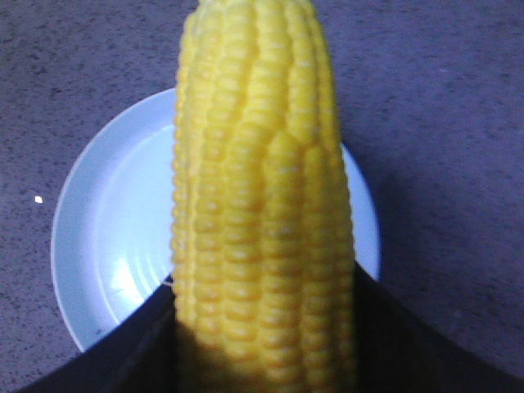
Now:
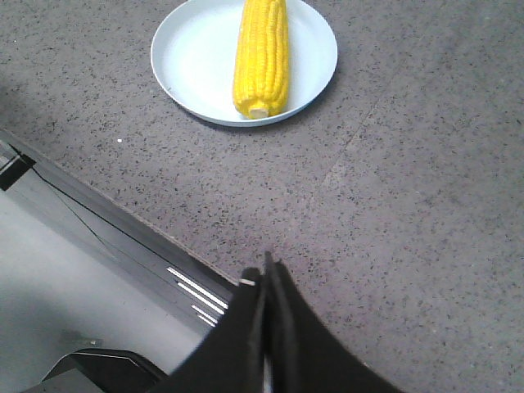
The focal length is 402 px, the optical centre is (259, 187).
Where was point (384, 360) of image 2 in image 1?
out of view
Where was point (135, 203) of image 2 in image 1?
out of view
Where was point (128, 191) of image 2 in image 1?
out of view
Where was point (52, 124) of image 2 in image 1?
out of view
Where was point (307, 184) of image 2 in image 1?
out of view
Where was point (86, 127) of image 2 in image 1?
out of view
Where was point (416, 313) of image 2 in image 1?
out of view
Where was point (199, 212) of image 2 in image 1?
out of view
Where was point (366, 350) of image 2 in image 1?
out of view
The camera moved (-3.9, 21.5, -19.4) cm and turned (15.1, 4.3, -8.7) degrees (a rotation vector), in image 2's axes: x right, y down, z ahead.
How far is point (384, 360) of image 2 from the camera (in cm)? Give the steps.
In image 1: out of view, so can't triangulate
Depth by eye ≈ 28.4 cm
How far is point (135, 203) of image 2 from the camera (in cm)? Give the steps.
In image 1: out of view, so can't triangulate
Depth by eye ≈ 34.1 cm
